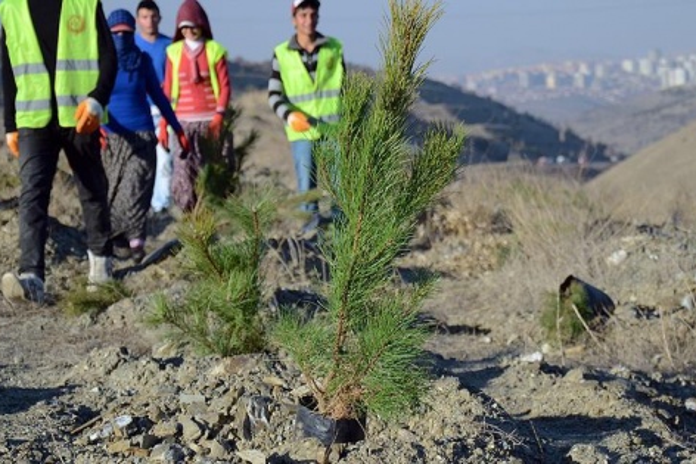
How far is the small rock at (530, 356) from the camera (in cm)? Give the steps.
Endpoints: (519, 360), (543, 355)
Actual size ≈ 11.3 cm
Size in pixels = √((543 − 519)² + (360 − 355)²) = 25 px
Focal length ≈ 1280 px
Distance = focal length × actual size ÷ size in pixels = 1280 × 11.3 ÷ 25 = 578.6 cm
